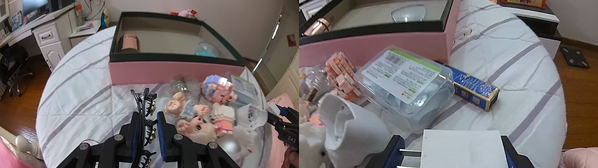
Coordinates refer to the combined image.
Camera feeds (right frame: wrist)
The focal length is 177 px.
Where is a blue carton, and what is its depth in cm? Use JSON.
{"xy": [475, 89], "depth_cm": 16.3}
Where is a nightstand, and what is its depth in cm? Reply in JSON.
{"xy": [532, 13], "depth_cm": 97.4}
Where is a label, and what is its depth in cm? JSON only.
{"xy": [406, 82], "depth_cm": 14.8}
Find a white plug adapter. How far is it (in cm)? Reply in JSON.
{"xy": [463, 162], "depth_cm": 9.2}
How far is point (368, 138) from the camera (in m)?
0.12
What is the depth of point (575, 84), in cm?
109.9
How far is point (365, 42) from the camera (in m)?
0.19
